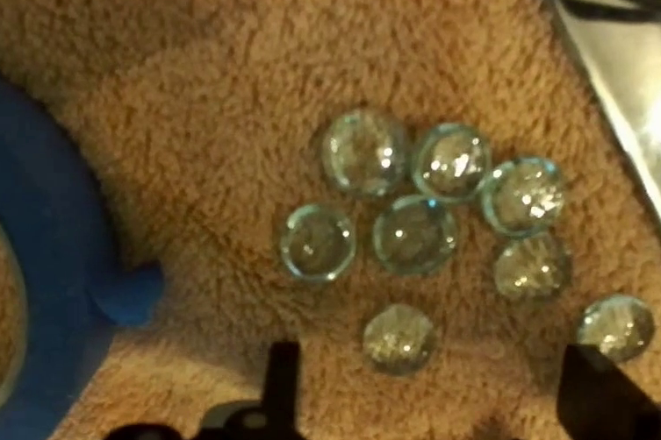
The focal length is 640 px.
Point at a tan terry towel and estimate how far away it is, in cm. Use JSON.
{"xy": [202, 166], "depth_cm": 14.9}
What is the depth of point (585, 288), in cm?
16.1
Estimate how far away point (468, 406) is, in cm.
17.2
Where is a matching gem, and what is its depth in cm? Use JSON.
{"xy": [615, 327], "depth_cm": 16.4}
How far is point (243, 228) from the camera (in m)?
0.155
